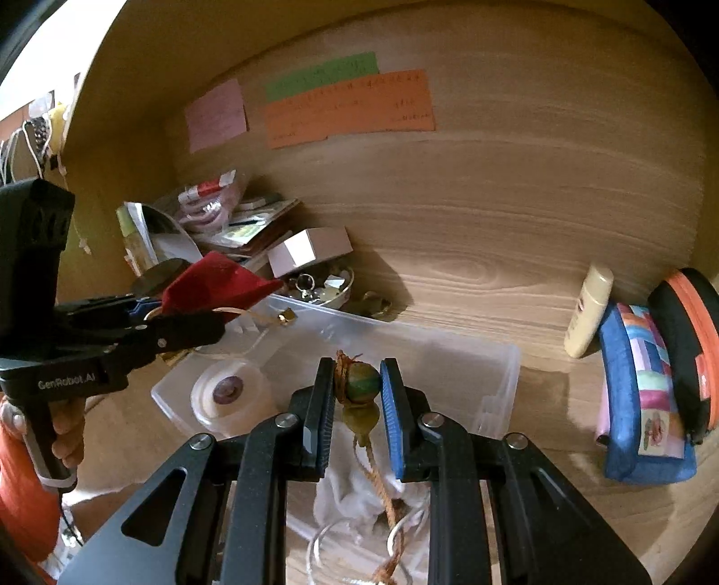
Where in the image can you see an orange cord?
(382, 491)

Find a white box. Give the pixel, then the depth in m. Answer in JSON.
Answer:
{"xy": [311, 249], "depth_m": 0.278}

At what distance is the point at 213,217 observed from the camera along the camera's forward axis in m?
0.29

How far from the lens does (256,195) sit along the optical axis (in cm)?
36.1

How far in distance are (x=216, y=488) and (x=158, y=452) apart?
0.840 ft

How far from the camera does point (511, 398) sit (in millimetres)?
140

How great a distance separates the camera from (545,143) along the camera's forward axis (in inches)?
6.88

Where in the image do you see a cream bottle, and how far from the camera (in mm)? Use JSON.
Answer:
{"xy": [589, 311], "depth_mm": 193}

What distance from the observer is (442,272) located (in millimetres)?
305

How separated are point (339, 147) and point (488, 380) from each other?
271mm

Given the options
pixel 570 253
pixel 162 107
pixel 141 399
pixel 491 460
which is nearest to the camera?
pixel 491 460

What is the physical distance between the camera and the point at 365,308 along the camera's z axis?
0.33 meters

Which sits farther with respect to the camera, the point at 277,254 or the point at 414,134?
the point at 277,254

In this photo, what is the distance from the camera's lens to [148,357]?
108 mm

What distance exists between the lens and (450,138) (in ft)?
0.71

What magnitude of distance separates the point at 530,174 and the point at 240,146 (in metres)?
0.36

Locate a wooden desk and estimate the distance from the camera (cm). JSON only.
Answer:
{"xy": [517, 291], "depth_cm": 27.1}

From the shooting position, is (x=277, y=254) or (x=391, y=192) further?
(x=277, y=254)

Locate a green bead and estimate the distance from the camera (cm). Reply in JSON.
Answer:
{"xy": [361, 382], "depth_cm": 11.0}

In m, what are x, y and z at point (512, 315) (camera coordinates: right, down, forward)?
(0.183, 0.018, 0.288)

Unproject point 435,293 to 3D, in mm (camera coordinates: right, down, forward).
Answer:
(96, -8, 324)

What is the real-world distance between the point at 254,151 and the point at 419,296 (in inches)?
11.43

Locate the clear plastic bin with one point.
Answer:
(494, 359)
